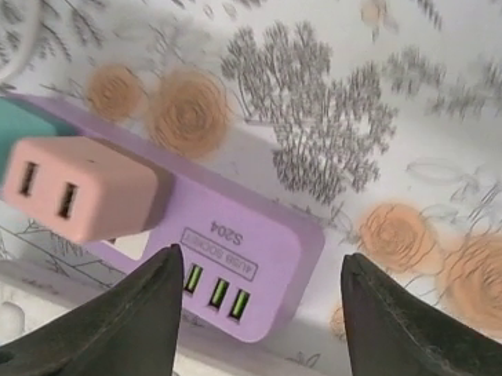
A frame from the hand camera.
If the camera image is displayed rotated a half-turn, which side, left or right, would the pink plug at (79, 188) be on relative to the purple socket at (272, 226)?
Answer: right
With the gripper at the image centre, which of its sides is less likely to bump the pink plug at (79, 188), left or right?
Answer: right
